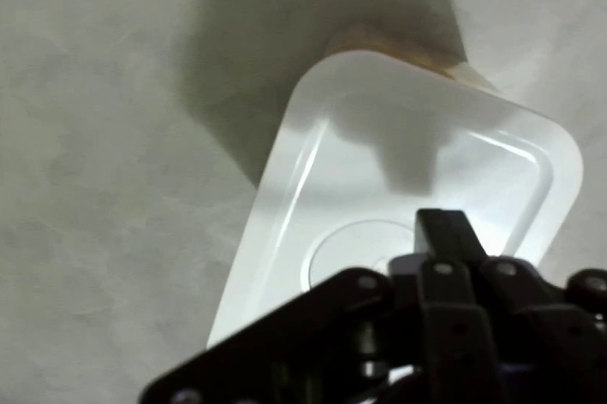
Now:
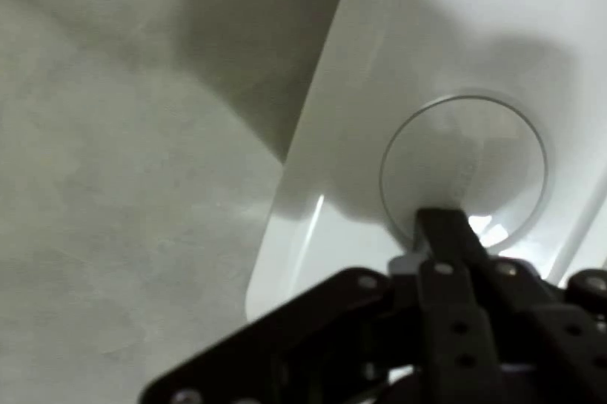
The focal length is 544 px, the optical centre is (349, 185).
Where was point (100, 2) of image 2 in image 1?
[91, 9]
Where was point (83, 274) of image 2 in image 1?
[62, 245]
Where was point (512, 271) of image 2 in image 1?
on the gripper
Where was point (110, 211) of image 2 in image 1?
[89, 193]
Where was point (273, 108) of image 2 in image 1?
[242, 120]
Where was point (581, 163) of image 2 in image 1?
hidden
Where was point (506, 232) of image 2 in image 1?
hidden
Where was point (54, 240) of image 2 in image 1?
[38, 213]
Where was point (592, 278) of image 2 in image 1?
on the gripper
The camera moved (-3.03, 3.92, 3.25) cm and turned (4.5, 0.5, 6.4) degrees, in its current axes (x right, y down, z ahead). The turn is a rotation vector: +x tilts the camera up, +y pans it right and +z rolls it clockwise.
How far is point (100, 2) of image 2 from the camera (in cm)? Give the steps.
In image 1: (91, 9)
Lens distortion: small
With the camera's turn undone = (91, 9) rotated by (-4.5, -0.5, -6.4) degrees = (75, 84)
Shift in y = 84 - 2 = 82 px
Pixels from centre = 84 - 185 = -101 px
Depth = (focal length * move down - pixels from centre * move ahead) / shift = (544 * 3.92 - (-101) * 3.25) / 82 = (2132.48 - (-328.25)) / 82 = 2460.73 / 82 = 30.0 cm
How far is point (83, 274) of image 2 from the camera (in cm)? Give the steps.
In image 1: (62, 245)
Lens distortion: small
With the camera's turn undone = (62, 245) rotated by (-4.5, -0.5, -6.4) degrees = (63, 322)
Shift in y = 322 - 274 = 48 px
Pixels from centre = 322 - 185 = 137 px
Depth = (focal length * move down - pixels from centre * move ahead) / shift = (544 * 3.92 - 137 * 3.25) / 48 = (2132.48 - 445.25) / 48 = 1687.23 / 48 = 35.2 cm
